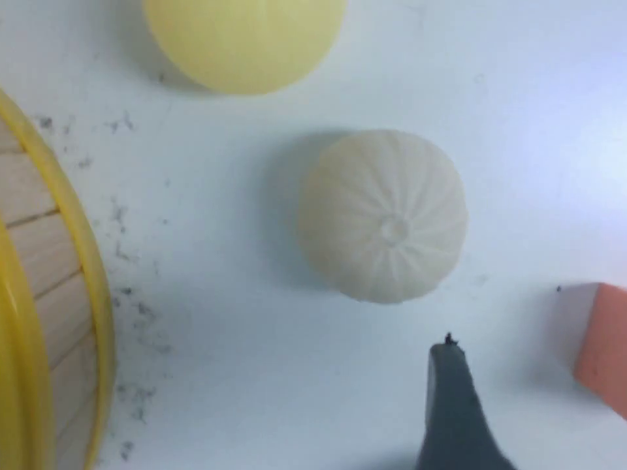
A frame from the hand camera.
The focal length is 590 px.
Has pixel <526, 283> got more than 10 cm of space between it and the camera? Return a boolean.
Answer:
True
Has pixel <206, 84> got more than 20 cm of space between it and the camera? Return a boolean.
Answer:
False
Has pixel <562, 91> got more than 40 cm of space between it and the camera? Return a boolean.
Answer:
False
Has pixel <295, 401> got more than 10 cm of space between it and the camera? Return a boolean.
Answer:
True
